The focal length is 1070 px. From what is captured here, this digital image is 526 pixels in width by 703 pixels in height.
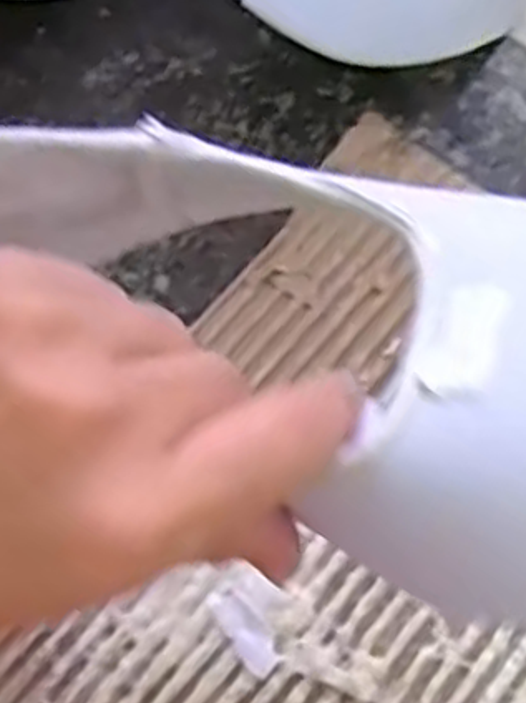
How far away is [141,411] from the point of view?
0.179m

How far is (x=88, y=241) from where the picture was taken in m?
0.273

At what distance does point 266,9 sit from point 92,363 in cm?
23.9

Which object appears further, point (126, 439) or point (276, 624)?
point (276, 624)

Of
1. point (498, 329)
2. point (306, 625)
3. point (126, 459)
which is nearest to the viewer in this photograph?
point (126, 459)

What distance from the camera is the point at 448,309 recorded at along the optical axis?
220 millimetres

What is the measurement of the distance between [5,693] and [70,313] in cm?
18.4

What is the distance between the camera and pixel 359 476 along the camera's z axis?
20.7 centimetres

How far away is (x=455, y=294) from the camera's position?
0.727 feet

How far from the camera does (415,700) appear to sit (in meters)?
0.318

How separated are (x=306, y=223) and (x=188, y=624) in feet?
0.475

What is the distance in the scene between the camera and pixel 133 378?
0.185 meters

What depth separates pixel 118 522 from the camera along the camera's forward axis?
17.1cm

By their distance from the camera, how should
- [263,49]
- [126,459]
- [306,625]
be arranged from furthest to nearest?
[263,49], [306,625], [126,459]

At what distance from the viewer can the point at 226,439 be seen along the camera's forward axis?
188 millimetres

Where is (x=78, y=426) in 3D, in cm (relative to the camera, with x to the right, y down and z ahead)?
(-2.8, 1.2, 16.9)

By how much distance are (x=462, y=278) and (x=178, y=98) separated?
0.225 m

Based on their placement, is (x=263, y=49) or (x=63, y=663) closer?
(x=63, y=663)

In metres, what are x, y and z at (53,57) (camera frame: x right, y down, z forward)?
(-0.084, -0.119, 0.434)

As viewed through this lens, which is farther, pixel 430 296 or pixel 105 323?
pixel 430 296

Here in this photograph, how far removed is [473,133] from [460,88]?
2.3 centimetres

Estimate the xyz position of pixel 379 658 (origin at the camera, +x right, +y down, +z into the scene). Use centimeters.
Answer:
(3.5, 9.2, 32.3)

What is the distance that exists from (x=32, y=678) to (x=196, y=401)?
173 mm
